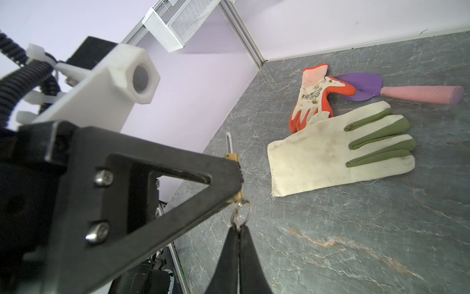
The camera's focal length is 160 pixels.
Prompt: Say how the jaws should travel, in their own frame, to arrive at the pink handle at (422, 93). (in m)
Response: 0.302 metres right, 0.032 metres up and 0.205 metres forward

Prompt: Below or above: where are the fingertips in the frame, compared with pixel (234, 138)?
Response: below

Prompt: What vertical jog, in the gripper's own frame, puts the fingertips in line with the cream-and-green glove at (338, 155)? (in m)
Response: 0.078 metres down

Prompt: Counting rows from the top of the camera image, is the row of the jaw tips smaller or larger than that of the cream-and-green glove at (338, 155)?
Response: larger

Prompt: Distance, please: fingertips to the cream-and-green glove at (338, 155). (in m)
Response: 0.299 metres

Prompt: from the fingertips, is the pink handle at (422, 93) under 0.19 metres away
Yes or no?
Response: no

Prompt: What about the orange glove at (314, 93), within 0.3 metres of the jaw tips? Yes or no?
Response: no

